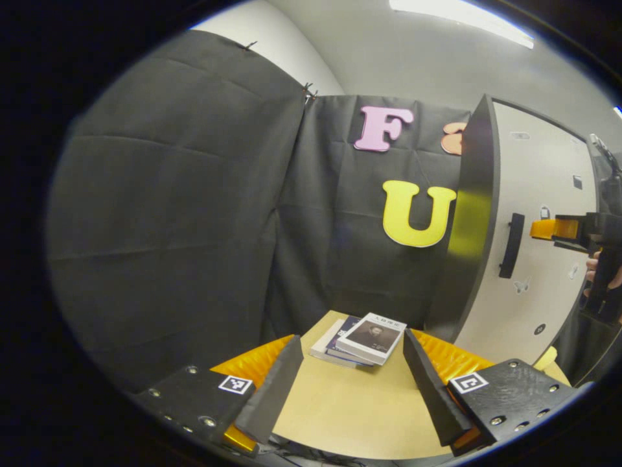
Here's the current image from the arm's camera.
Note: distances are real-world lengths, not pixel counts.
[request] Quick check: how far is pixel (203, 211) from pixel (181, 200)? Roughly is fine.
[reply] About 11 cm, straight-line.
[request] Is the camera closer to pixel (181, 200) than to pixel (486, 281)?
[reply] Nope
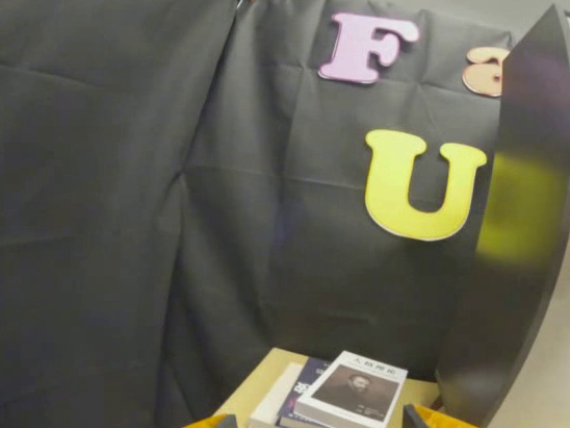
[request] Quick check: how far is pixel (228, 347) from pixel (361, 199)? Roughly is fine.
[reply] About 64 cm, straight-line.
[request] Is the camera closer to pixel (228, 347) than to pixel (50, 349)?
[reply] Nope
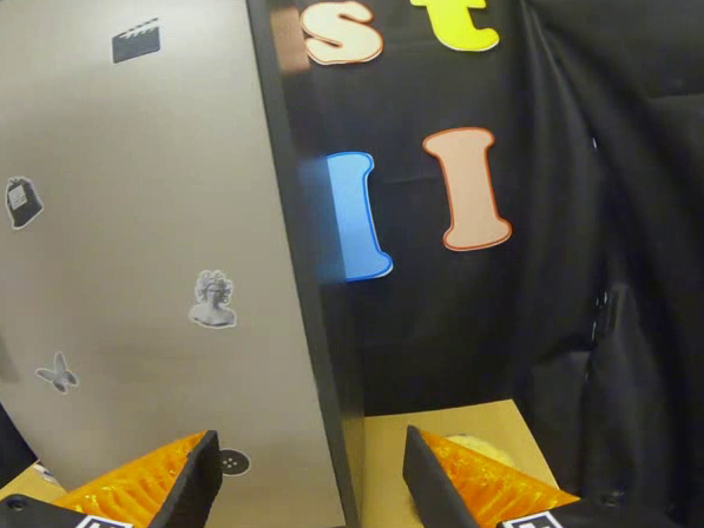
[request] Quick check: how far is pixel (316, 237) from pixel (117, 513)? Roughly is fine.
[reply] About 28 cm, straight-line.
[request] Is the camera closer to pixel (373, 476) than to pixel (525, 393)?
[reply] Yep
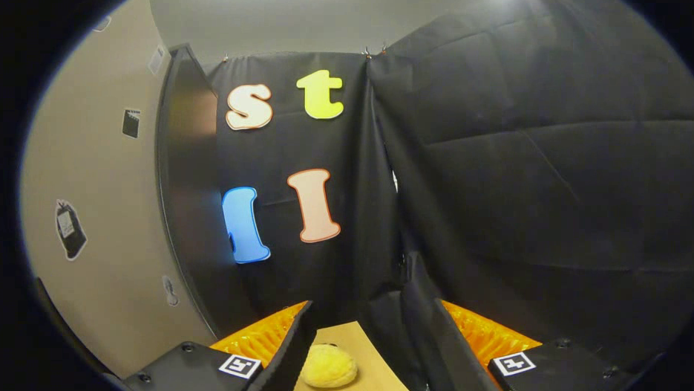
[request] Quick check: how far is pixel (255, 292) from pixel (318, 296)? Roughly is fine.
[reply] About 27 cm, straight-line.
